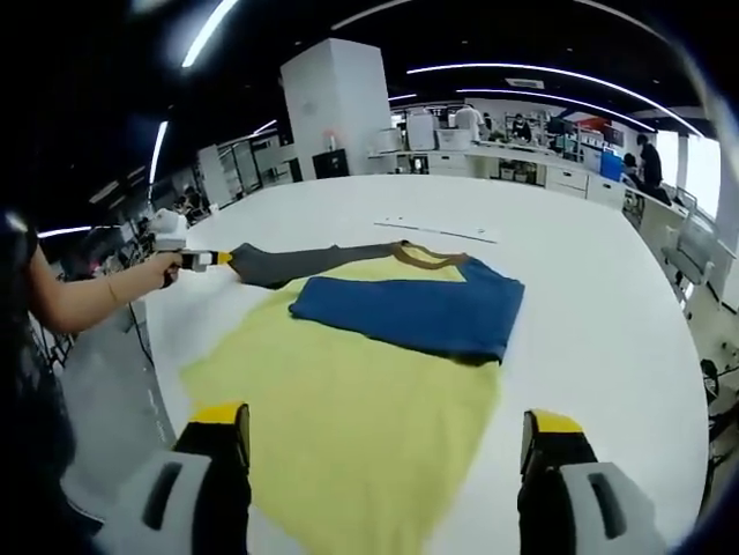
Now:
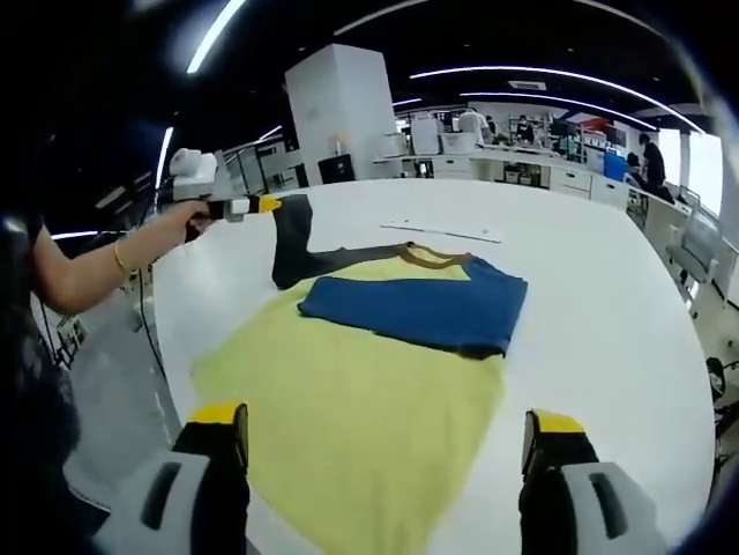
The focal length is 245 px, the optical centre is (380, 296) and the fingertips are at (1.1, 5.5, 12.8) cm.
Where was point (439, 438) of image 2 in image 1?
[433, 441]
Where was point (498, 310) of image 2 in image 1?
[494, 313]
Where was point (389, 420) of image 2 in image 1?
[382, 426]
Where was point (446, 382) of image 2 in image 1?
[440, 387]
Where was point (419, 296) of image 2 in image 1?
[413, 298]
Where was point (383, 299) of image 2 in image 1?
[377, 301]
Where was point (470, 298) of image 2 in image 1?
[465, 301]
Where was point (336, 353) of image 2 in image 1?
[328, 356]
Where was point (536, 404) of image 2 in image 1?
[533, 404]
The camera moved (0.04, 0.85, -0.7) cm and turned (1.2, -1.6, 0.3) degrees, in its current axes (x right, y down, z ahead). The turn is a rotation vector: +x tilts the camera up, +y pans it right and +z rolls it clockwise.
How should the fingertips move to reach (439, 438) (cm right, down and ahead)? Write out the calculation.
Match in image 1: (433, 441)
Lens distortion: too large to triangulate
Depth by eye ≈ 17.4 cm
Right of the camera ≈ 4.9 cm
Down from the camera ≈ 11.8 cm
From the fingertips = (right, down, depth) − fingertips = (4.9, 11.8, 17.4) − (1.1, 5.5, 12.8) = (3.8, 6.3, 4.6) cm
Between the fingers? no
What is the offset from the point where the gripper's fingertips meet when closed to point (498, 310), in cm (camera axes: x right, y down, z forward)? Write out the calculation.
Match in image 1: (494, 313)
Lens distortion: small
With the camera's turn undone = (494, 313) rotated by (-1.2, 1.6, -0.3) degrees = (503, 318)
Disparity in y = 318 − 310 = 8 px, too small to triangulate
Depth by eye ≈ 27.6 cm
Right of the camera ≈ 14.4 cm
Down from the camera ≈ 1.7 cm
From the fingertips = (right, down, depth) − fingertips = (14.4, 1.7, 27.6) − (1.1, 5.5, 12.8) = (13.3, -3.8, 14.8) cm
Between the fingers? no
